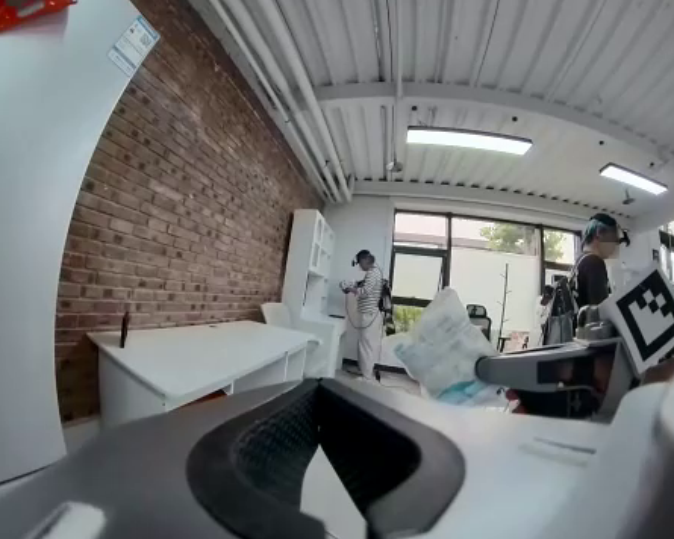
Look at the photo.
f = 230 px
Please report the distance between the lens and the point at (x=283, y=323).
2.1 m.
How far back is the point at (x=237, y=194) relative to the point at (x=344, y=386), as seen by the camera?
1.5 m.
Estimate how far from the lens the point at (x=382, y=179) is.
3.7 m.
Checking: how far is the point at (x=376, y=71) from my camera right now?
1.7 m.
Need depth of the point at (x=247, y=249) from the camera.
1.8 m.
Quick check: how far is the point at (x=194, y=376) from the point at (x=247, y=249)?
1.3 m.
